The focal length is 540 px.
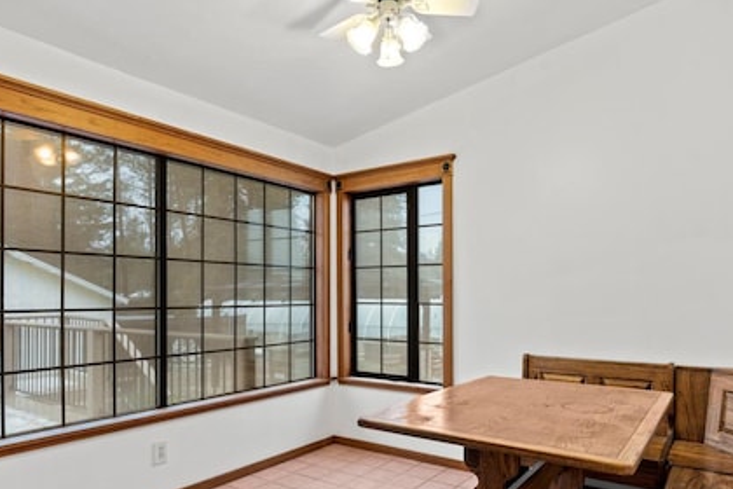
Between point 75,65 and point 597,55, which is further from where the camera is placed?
point 597,55

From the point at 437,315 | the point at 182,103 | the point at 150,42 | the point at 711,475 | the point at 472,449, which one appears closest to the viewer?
the point at 472,449

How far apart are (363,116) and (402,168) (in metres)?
0.50

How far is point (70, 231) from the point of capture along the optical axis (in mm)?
2996

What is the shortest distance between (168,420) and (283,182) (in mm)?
1980

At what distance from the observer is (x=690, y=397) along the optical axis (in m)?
2.95

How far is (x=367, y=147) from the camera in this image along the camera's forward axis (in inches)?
179

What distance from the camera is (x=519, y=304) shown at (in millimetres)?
3670

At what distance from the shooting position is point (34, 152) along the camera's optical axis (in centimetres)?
288

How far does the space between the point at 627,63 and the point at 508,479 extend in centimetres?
267

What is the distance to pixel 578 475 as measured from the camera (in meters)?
2.81

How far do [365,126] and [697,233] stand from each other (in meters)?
2.48

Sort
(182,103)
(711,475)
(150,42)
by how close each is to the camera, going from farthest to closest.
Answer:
(182,103), (150,42), (711,475)

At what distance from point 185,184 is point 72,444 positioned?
173cm

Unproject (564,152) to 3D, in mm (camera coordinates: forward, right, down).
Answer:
(3597, 1301, -590)

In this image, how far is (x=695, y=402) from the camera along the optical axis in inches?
115

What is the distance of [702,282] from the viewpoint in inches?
120

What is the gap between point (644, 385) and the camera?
10.1 feet

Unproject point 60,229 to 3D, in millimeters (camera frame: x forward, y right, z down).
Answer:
(2953, -1676, -74)

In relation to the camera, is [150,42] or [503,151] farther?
[503,151]

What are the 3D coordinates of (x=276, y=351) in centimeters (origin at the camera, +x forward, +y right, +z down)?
(428, -73, 87)

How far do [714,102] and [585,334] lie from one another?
4.93 feet

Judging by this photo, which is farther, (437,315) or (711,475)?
(437,315)
